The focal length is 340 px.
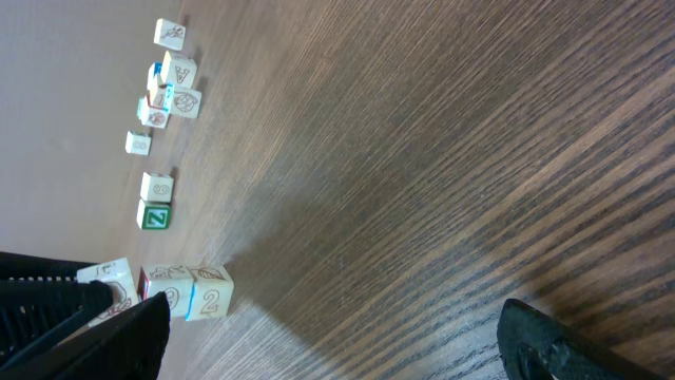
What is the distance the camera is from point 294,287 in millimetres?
201

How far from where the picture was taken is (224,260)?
0.28m

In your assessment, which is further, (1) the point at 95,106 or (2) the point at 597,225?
(1) the point at 95,106

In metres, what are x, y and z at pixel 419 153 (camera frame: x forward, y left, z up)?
(0.141, -0.035, 0.015)

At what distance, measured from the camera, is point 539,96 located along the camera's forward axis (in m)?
0.11

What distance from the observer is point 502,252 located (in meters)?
0.11

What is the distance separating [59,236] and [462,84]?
89.0 centimetres

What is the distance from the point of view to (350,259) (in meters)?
0.17

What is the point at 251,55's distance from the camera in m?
0.28

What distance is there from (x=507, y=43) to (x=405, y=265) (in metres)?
0.09

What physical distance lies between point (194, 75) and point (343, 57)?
0.27 meters

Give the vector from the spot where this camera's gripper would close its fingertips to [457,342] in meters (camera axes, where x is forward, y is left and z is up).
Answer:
(0.026, -0.044, -0.019)

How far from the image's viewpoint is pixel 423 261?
13.5 cm

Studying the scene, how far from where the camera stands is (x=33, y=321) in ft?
0.63

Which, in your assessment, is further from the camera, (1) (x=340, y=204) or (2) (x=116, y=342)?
(1) (x=340, y=204)

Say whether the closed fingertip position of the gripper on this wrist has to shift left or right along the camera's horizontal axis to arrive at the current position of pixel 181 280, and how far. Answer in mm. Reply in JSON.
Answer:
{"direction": "left", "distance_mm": 107}

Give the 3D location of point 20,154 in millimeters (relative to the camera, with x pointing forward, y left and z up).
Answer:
(564, 522, 58)

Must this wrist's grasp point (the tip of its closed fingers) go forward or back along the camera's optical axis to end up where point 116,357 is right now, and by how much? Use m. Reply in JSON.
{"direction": "back", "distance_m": 0.022}

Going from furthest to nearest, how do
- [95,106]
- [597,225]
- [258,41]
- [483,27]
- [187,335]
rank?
[95,106]
[187,335]
[258,41]
[483,27]
[597,225]

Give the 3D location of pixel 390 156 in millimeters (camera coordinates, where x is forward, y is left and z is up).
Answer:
(153, -25, 15)

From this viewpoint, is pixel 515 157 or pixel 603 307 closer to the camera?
pixel 603 307

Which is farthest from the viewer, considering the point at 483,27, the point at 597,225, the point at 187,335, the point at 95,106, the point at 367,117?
the point at 95,106

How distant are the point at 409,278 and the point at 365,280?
0.03 meters

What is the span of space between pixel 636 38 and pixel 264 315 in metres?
0.22

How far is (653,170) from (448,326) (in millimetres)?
77

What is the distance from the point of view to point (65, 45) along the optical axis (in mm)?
473

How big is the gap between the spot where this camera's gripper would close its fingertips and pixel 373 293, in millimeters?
62
